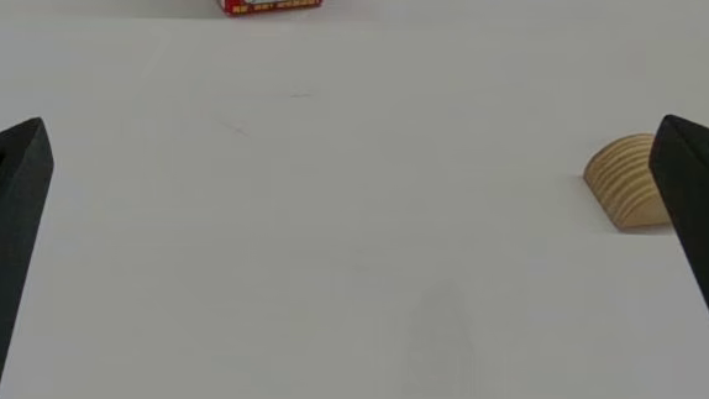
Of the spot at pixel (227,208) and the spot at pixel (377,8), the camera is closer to the spot at pixel (227,208).
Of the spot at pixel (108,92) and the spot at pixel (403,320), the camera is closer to the spot at pixel (403,320).
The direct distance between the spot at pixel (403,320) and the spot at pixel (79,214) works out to 11.1cm.
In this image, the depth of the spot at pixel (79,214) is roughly 25.7cm.
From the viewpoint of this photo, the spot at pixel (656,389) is 23.0cm away.
